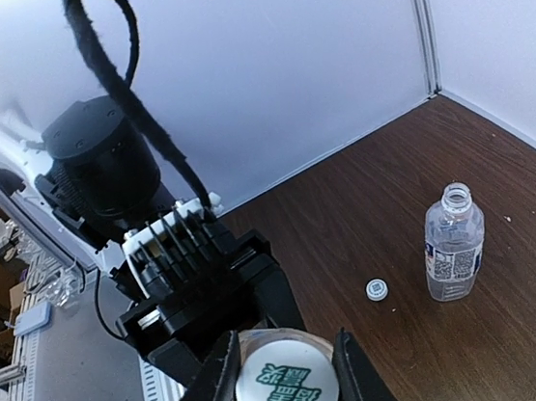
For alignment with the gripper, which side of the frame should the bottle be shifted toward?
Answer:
left
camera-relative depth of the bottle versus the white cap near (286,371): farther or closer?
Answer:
farther
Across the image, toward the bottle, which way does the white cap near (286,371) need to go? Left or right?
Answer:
right
